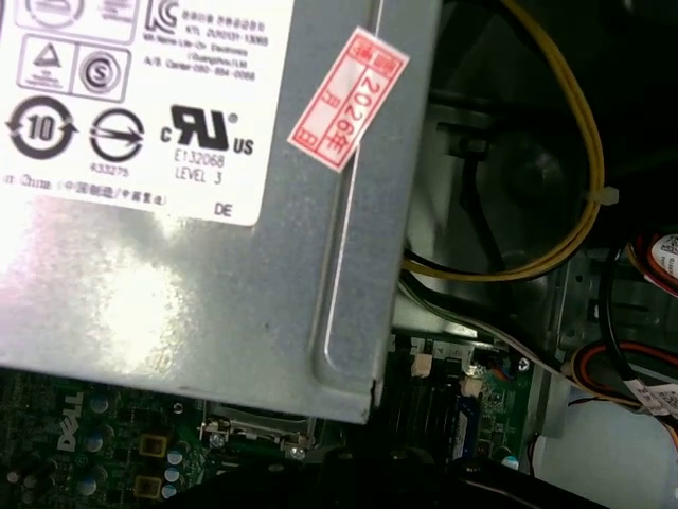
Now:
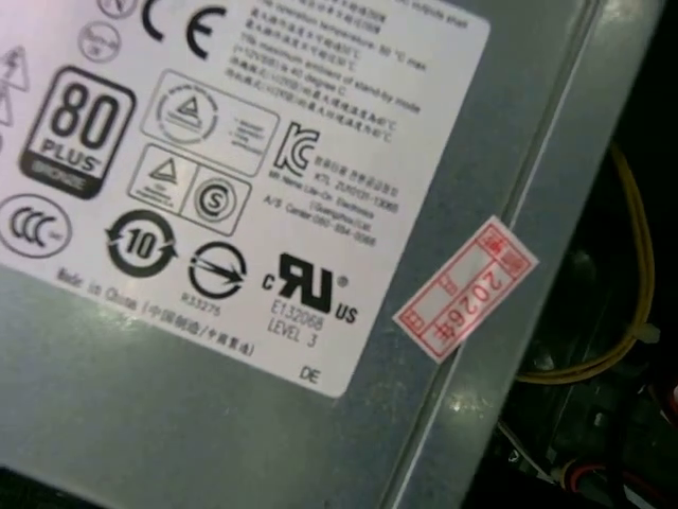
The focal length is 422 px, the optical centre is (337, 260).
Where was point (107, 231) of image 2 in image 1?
[7, 124]
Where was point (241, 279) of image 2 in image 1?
[140, 138]
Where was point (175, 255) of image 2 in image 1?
[75, 130]
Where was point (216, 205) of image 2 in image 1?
[102, 76]
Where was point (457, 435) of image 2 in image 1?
[372, 234]
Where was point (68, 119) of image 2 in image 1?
out of view
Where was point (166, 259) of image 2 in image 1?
[68, 136]
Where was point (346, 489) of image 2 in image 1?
[282, 307]
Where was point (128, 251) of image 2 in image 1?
[31, 137]
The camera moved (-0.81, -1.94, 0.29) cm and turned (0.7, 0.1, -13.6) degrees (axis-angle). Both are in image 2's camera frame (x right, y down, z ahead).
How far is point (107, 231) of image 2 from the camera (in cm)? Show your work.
Match in image 1: (7, 124)
Lens distortion: small
Without the rotation = (7, 124) rotated by (-0.7, -0.1, 13.6) degrees = (48, 56)
Shift in y = 56 - 231 = -175 px
Pixels from centre = 56 - 260 = -204 px
Depth = (focal length * move down - pixels from centre * move ahead) / shift = (422 * (-1.94) - (-204) * 0.29) / (-175) = (-818.68 - (-59.16)) / (-175) = -759.52 / (-175) = 4.3 cm
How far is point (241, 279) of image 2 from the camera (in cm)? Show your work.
Match in image 1: (140, 138)
Lens distortion: small
Without the rotation = (140, 138) rotated by (-0.7, -0.1, 13.6) degrees = (173, 101)
Shift in y = 101 - 279 = -178 px
Pixels from centre = 101 - 260 = -159 px
Depth = (focal length * move down - pixels from centre * move ahead) / shift = (422 * (-1.94) - (-159) * 0.29) / (-178) = (-818.68 - (-46.11)) / (-178) = -772.57 / (-178) = 4.3 cm
